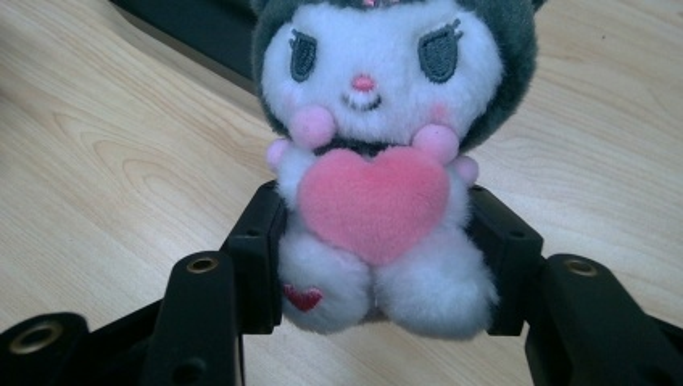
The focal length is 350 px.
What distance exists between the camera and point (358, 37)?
0.071 metres

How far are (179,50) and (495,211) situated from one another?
0.264 meters

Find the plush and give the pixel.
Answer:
(379, 161)

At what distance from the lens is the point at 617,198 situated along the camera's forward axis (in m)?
0.214

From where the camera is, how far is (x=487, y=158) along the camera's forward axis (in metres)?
0.227

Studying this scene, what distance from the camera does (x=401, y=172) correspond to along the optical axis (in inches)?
2.66

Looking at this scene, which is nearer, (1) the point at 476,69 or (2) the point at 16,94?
(1) the point at 476,69

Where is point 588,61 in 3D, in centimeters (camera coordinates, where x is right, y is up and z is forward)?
(16.9, 9.0, 23.5)

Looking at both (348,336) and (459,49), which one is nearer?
(459,49)

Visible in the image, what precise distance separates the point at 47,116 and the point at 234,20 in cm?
16.3

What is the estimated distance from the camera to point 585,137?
0.734 feet

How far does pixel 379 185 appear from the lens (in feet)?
0.218

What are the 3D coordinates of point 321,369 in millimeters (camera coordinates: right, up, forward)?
(-11, -105, 209)

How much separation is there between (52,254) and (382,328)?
23.2 centimetres

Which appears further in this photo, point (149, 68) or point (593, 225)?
point (149, 68)

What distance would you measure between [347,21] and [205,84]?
0.220m

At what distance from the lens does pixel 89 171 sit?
254 mm

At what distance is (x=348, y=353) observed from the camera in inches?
8.26
